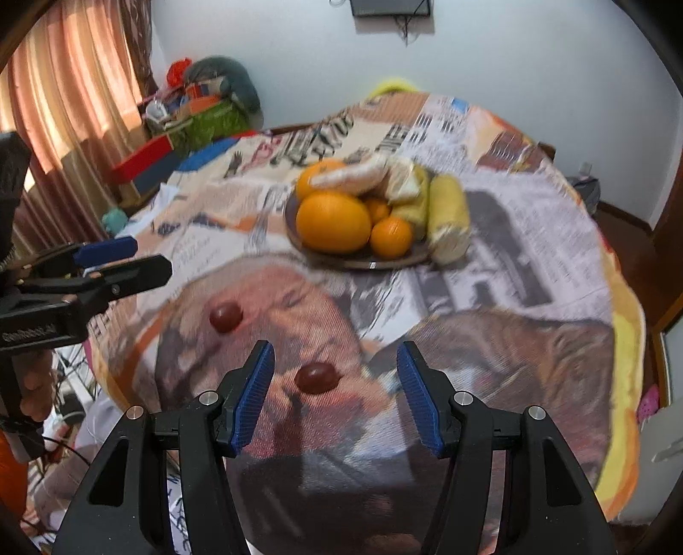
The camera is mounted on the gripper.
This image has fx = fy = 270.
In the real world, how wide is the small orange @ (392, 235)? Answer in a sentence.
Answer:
The width across the small orange @ (392, 235) works out to 3 cm.
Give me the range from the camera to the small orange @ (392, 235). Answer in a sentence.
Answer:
From the lens, the small orange @ (392, 235) is about 21 cm away.
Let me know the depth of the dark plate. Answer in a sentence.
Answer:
From where the picture was taken, the dark plate is about 22 cm away.
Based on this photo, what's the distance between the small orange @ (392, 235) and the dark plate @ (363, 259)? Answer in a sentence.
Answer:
Between the small orange @ (392, 235) and the dark plate @ (363, 259), the distance is 3 cm.
